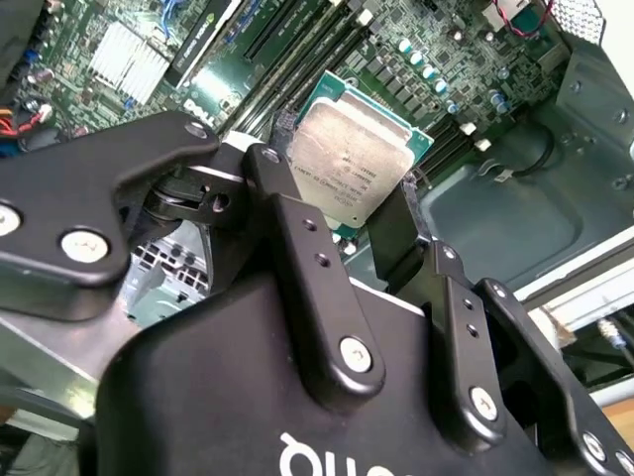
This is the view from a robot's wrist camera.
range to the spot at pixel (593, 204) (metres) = 0.222
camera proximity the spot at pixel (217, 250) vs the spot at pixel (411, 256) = spot at pixel (217, 250)
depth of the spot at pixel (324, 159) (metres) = 0.143
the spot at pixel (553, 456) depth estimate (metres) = 0.086
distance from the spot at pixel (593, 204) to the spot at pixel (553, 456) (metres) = 0.185
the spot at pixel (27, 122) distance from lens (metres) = 0.297
